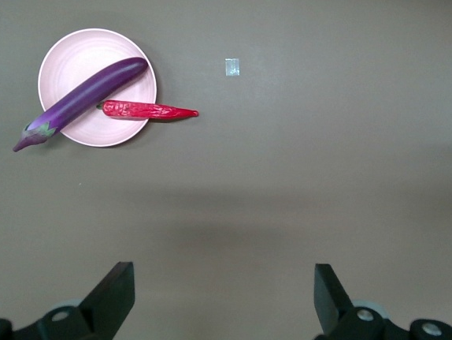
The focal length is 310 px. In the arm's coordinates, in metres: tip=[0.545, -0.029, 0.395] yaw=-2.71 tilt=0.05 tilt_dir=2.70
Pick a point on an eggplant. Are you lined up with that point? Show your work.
Eggplant: at (81, 103)
Spot straight below the gripper: (233, 161)
Error right in the image ≈ -0.246 m
Error up in the image ≈ 0.108 m
Image right, in the arm's axes = (cos(yaw), sin(yaw)) = (cos(-2.71), sin(-2.71)) = (-0.908, -0.418)
Image up, in the arm's axes = (-sin(yaw), cos(yaw)) = (0.418, -0.908)
Move = error right * image right + error up * image up = -0.246 * (-0.908, -0.418) + 0.108 * (0.418, -0.908) = (0.269, 0.005) m
New position = tip + move = (0.545, -0.029) + (0.269, 0.005) = (0.814, -0.024) m
Length of the move = sqrt(0.269^2 + 0.005^2) = 0.269 m
Lined up (within 0.02 m)? 0.269 >= 0.02, so no
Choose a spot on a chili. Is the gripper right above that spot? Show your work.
Chili: at (149, 110)
Spot straight below the gripper: (233, 161)
Error right in the image ≈ -0.139 m
Error up in the image ≈ 0.096 m
Image right, in the arm's axes = (cos(yaw), sin(yaw)) = (cos(-2.71), sin(-2.71)) = (-0.908, -0.418)
Image up, in the arm's axes = (-sin(yaw), cos(yaw)) = (0.418, -0.908)
Move = error right * image right + error up * image up = -0.139 * (-0.908, -0.418) + 0.096 * (0.418, -0.908) = (0.166, -0.029) m
New position = tip + move = (0.545, -0.029) + (0.166, -0.029) = (0.711, -0.058) m
Length of the move = sqrt(0.166^2 + (-0.029)^2) = 0.169 m
Lined up (within 0.02 m)? 0.169 >= 0.02, so no
